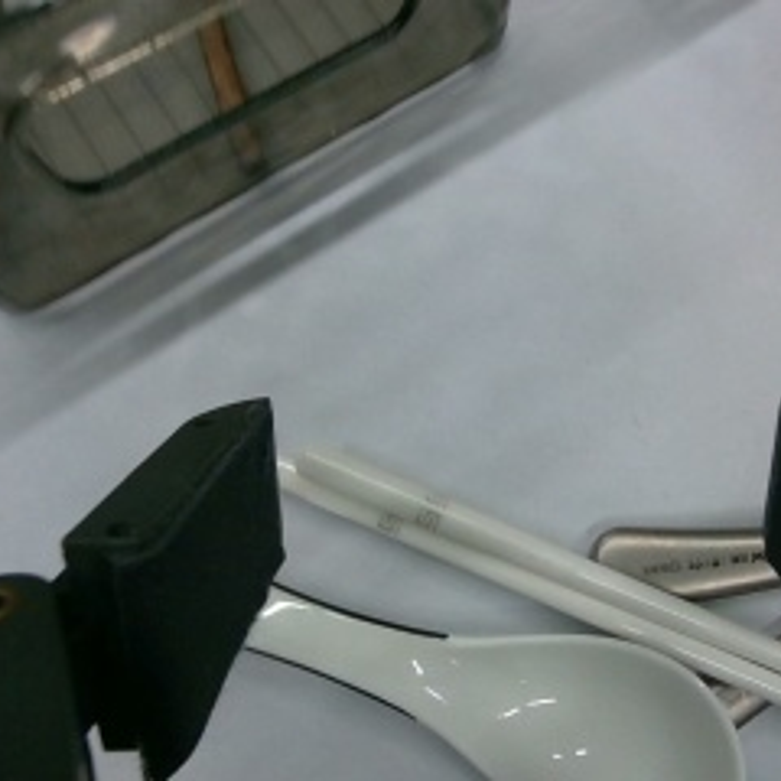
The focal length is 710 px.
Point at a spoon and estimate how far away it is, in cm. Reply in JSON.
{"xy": [561, 707], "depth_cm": 16.2}
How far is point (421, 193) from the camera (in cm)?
18.5
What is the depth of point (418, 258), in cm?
18.2
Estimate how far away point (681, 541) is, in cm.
17.2
